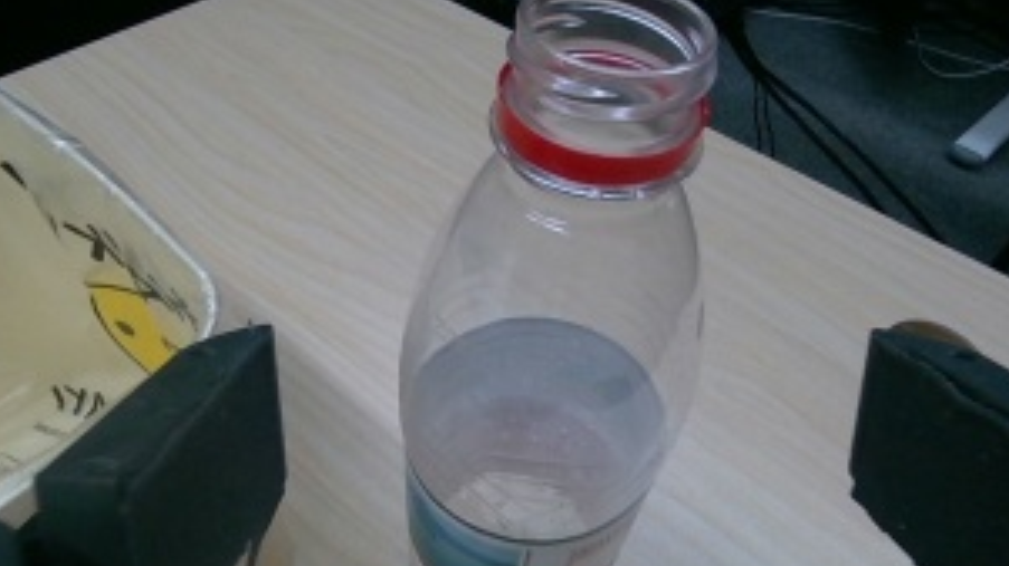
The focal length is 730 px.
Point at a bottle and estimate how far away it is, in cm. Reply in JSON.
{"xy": [548, 356], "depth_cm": 13.5}
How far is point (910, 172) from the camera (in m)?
1.446
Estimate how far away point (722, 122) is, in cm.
153.5
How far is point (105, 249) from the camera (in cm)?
21.8
